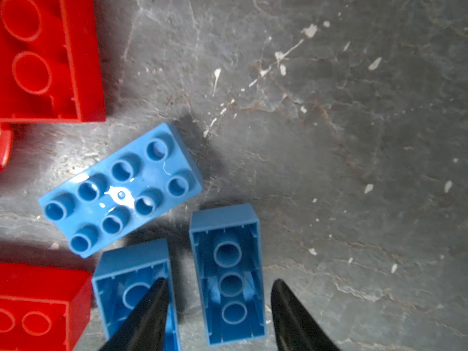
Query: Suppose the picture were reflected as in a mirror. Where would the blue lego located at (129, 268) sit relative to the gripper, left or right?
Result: Right.
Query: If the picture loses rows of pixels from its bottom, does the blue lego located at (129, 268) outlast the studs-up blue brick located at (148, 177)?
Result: No.
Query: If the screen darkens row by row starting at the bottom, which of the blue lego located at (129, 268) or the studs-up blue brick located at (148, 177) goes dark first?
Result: The blue lego.
